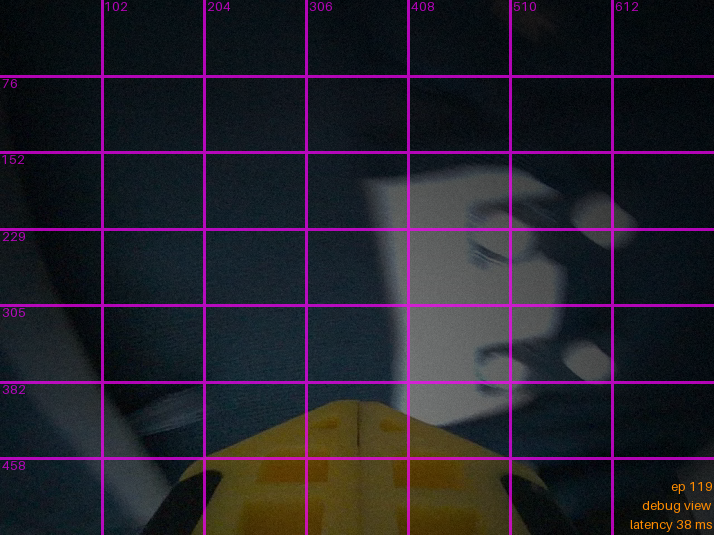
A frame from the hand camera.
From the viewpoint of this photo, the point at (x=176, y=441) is 15 centimetres away.
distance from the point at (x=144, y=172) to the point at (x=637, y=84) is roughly 16 centimetres
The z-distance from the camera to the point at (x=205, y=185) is 14 centimetres.
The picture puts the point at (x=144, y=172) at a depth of 14 centimetres.
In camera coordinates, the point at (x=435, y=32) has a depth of 13 centimetres.
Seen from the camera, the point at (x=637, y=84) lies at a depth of 14 centimetres.
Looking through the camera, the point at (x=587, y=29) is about 14 centimetres away.
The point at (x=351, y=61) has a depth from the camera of 13 centimetres.
